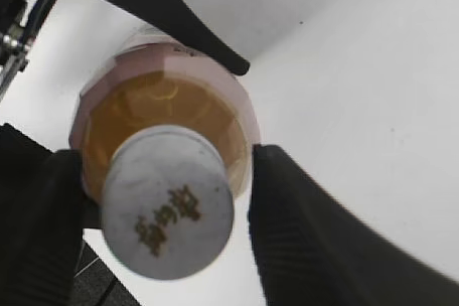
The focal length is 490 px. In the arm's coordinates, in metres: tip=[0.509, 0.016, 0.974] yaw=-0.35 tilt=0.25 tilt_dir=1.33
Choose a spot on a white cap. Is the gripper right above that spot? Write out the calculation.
White cap: at (167, 205)
Spot straight below the gripper: (167, 185)
Error right in the image ~ 0.000 m
Error up in the image ~ 0.005 m, ignoring height (the point only appears below the landing spot because of the viewpoint)
Image right, in the arm's axes = (cos(yaw), sin(yaw)) = (cos(-0.35), sin(-0.35)) = (0.939, -0.343)
Image up, in the arm's axes = (-sin(yaw), cos(yaw)) = (0.343, 0.939)
Move = error right * image right + error up * image up = 0.000 * (0.939, -0.343) + 0.005 * (0.343, 0.939) = (0.002, 0.005) m
New position = tip + move = (0.509, 0.016) + (0.002, 0.005) = (0.511, 0.021) m
Distance to move = sqrt(0.002**2 + 0.005**2) = 0.005 m
Lined up (within 0.02 m)? 0.005 < 0.02, so yes
